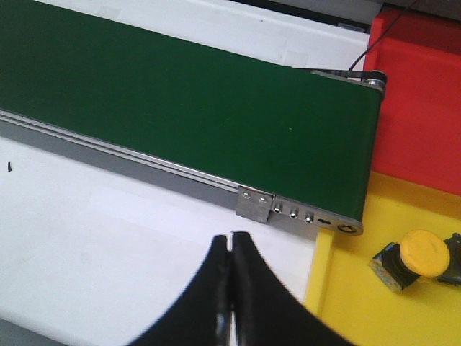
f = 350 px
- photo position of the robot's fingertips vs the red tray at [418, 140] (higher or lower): lower
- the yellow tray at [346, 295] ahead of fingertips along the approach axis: 18cm
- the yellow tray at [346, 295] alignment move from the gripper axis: right: 11cm; down: 17cm
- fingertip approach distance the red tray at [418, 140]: 31cm
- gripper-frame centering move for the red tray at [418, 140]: right: 22cm; down: 5cm
